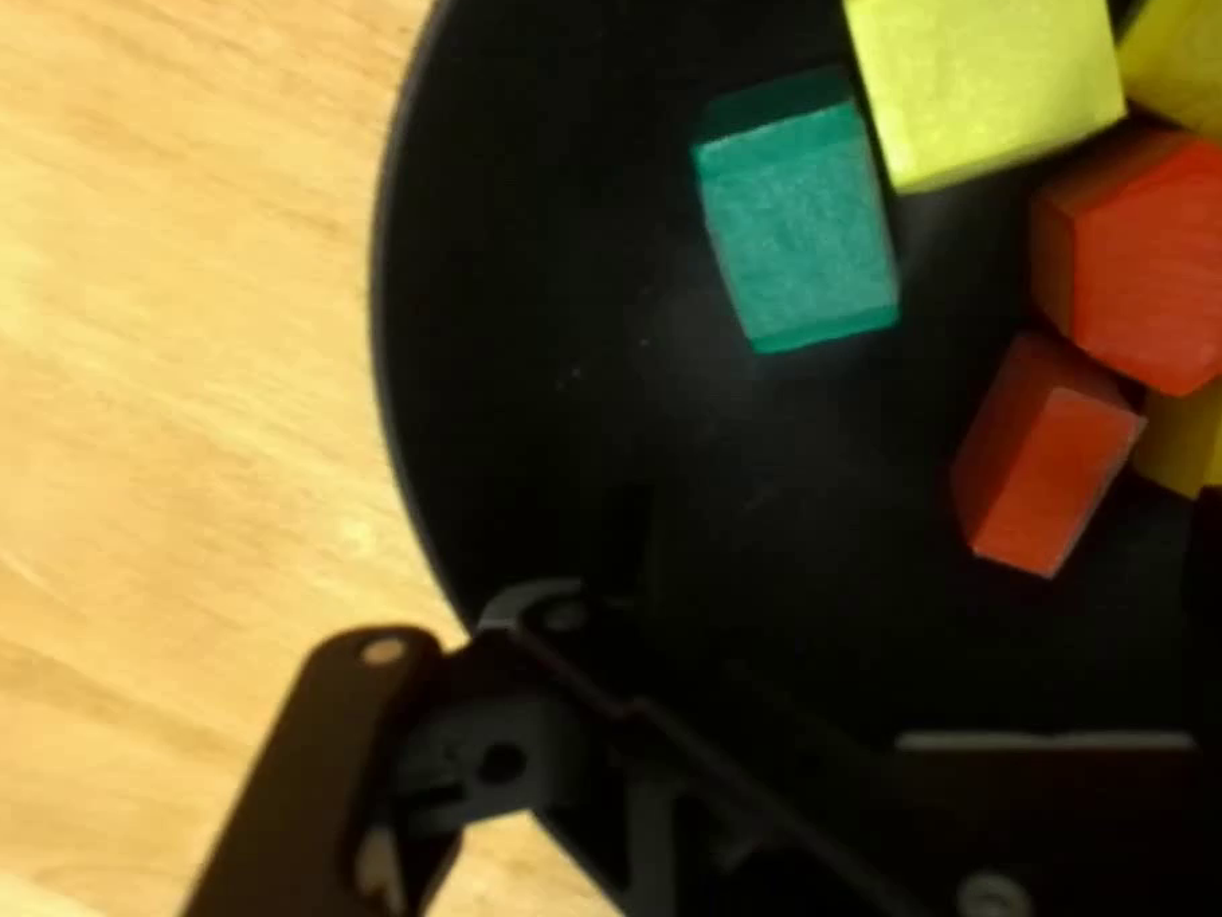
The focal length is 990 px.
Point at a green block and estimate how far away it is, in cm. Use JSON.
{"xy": [805, 232], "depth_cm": 14.6}
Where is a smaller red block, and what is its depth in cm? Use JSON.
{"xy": [1053, 473], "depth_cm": 16.5}
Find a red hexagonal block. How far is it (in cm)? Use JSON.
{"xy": [1187, 267], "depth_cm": 14.5}
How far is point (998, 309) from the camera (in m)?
0.181
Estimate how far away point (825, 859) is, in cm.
7.4
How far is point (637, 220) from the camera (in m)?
0.164
